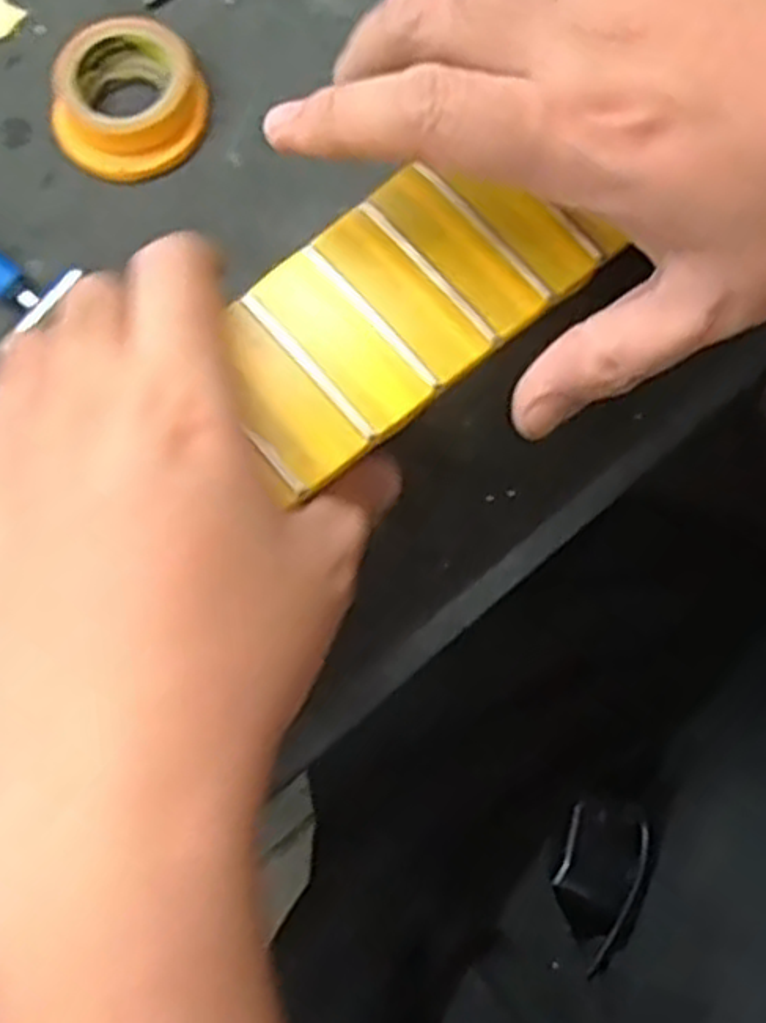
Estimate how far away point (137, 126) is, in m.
0.376
